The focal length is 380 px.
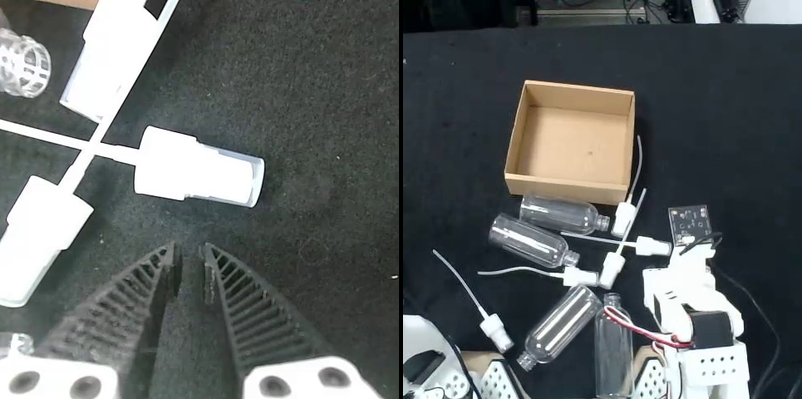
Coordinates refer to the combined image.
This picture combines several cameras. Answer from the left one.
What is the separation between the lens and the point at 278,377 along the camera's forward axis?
2.97 inches

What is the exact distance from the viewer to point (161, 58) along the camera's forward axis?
5.62 inches

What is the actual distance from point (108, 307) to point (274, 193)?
7.1 centimetres

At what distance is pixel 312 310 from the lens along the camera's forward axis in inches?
5.29

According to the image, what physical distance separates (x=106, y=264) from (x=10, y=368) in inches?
2.58

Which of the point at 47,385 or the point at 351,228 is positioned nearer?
the point at 47,385

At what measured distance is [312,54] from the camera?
138 mm

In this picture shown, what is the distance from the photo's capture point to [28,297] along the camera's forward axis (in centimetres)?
13.5

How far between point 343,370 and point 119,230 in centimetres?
9.2

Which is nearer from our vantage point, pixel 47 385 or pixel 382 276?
pixel 47 385

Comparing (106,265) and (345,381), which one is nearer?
(345,381)

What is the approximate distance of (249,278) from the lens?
0.110 m

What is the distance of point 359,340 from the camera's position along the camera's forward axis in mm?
132

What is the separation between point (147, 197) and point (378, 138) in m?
0.087

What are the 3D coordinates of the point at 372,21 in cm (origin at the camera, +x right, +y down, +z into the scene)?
(6.4, -6.5, 13.6)

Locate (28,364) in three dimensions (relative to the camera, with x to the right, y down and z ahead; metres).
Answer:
(-0.035, 0.033, 0.078)

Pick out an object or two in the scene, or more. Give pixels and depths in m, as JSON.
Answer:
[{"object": "cloth", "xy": [367, 125], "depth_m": 0.135}]

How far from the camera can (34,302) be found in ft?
0.472
